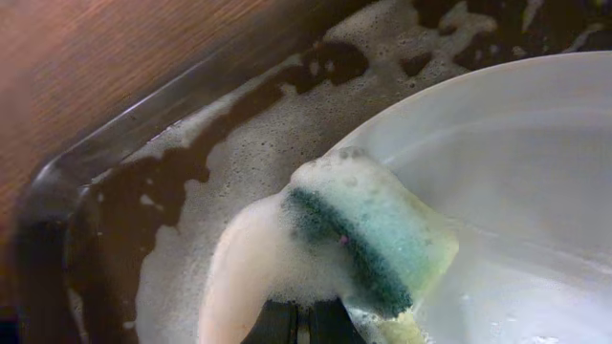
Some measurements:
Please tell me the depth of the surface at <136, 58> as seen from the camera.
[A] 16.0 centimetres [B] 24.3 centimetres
A
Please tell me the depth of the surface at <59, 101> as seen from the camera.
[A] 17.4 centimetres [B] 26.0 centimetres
A
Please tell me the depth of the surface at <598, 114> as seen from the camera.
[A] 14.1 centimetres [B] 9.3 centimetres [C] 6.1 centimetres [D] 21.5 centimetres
B
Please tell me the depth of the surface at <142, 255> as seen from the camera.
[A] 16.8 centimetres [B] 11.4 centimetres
B
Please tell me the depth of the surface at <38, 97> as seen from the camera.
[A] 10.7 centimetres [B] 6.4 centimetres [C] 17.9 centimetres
C
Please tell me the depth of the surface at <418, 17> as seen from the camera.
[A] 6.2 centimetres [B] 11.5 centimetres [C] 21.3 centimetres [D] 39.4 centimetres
B
